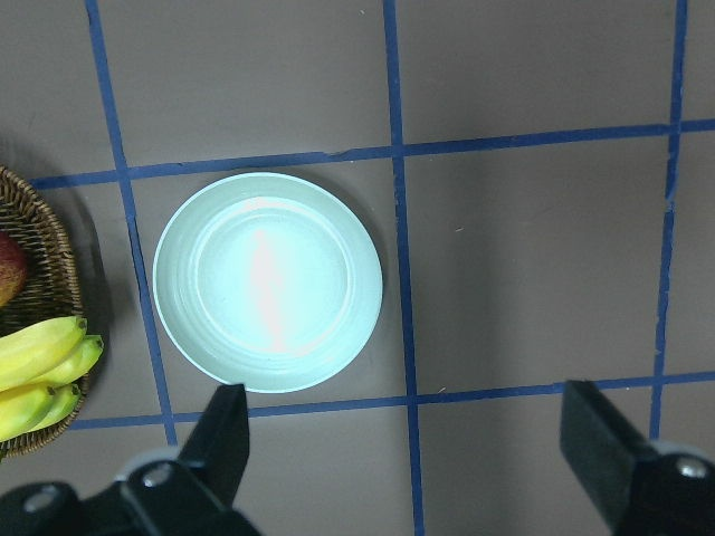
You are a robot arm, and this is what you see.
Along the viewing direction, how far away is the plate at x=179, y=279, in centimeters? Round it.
46 centimeters
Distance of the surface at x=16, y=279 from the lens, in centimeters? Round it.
43 centimeters
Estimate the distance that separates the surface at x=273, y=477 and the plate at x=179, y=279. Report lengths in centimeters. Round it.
22 centimeters
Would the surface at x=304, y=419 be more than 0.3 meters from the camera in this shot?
yes
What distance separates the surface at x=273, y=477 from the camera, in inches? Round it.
21 inches
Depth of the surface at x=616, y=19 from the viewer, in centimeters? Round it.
43 centimeters
